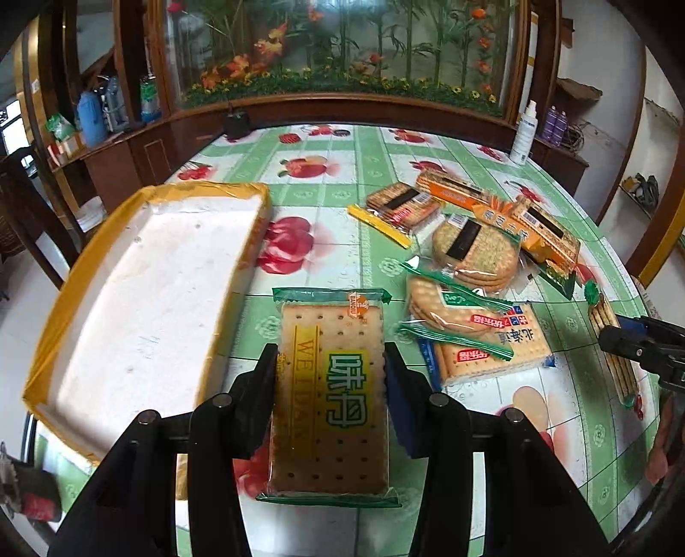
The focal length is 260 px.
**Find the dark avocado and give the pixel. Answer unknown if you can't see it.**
unknown

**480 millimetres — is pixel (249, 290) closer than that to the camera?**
Yes

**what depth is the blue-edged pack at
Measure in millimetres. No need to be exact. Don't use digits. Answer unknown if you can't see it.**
One hundred fifty-five millimetres

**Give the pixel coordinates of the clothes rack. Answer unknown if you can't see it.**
unknown

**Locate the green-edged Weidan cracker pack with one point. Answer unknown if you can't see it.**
(332, 386)

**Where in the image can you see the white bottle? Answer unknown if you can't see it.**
(525, 133)

